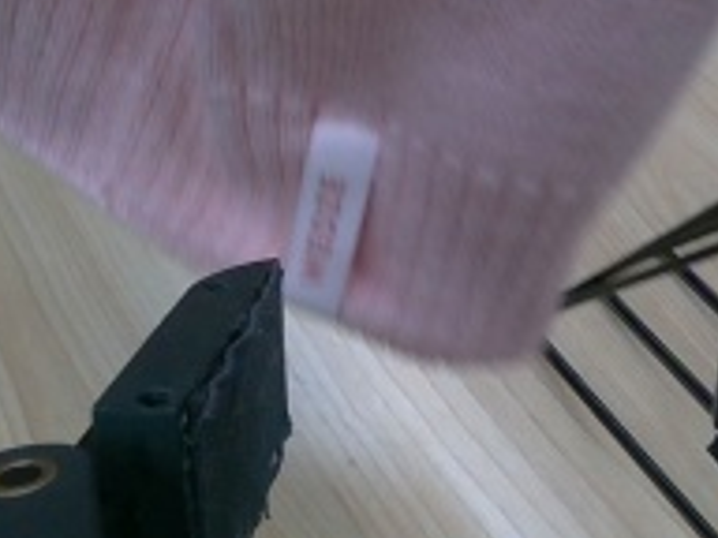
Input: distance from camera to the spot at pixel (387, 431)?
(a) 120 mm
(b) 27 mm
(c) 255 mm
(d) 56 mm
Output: c
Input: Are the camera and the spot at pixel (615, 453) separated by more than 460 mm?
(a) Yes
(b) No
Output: b
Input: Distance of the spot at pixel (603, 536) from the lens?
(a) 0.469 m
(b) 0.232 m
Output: b
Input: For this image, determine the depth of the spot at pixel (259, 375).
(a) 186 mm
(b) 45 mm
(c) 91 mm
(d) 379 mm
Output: c
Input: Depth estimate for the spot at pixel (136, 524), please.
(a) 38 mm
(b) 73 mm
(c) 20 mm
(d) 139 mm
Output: b
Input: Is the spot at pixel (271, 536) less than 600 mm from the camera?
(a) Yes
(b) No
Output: a
